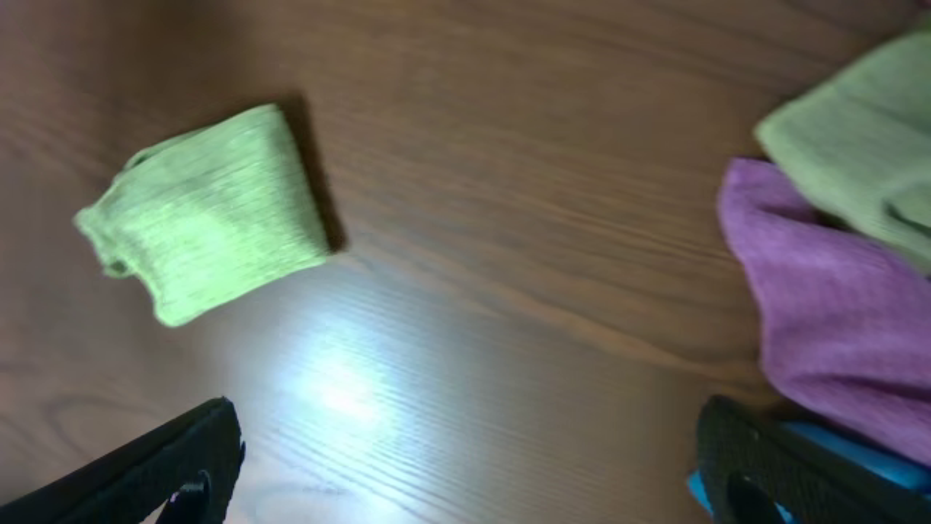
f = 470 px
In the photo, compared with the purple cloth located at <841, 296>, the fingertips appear lower.
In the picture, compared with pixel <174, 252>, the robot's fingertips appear lower.
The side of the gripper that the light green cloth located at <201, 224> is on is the left.
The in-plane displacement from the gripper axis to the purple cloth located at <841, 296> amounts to 22 cm to the right and 6 cm down.
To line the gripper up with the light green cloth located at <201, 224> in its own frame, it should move 18 cm to the left and 4 cm down.
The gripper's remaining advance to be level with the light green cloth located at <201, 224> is 24 cm.
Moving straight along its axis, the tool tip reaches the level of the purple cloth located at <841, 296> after 16 cm.
